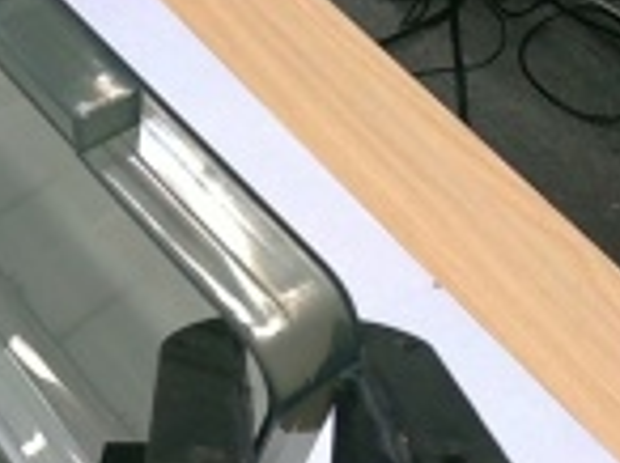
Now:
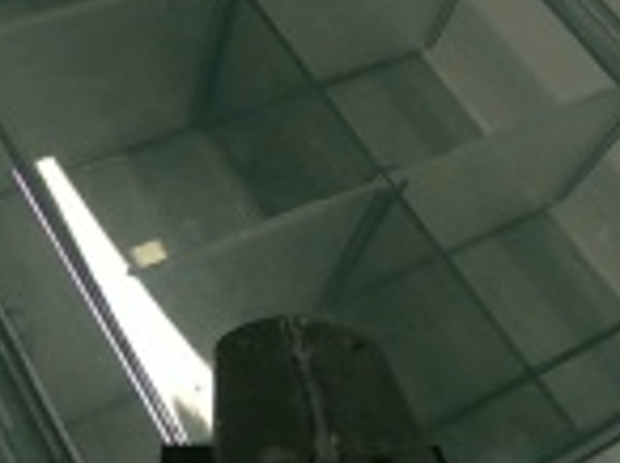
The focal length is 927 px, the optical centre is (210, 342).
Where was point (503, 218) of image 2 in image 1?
out of view
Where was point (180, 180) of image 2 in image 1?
out of view
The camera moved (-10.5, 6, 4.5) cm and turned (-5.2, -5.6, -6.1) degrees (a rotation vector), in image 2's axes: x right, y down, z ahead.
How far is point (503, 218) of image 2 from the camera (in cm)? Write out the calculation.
In image 1: out of view, so can't triangulate
Estimated depth ≈ 19.1 cm
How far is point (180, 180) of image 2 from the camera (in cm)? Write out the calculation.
In image 1: out of view, so can't triangulate
Estimated depth ≈ 18.8 cm
